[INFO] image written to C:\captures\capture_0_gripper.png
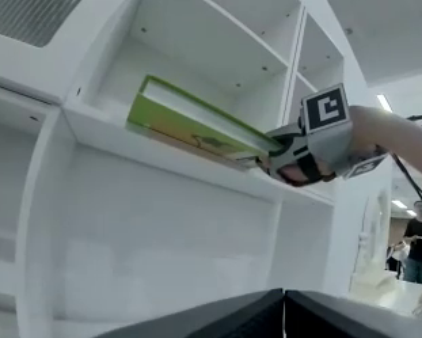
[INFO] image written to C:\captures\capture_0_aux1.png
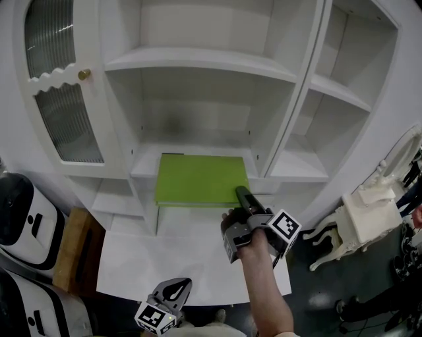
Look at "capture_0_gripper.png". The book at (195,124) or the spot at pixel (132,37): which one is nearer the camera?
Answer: book at (195,124)
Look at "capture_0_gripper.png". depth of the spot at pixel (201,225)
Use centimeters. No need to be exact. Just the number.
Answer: 63
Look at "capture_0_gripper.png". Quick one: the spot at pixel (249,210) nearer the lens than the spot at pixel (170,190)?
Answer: No
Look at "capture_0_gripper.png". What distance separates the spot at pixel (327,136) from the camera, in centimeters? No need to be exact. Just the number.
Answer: 19
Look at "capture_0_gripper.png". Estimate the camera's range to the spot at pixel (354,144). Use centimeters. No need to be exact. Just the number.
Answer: 19
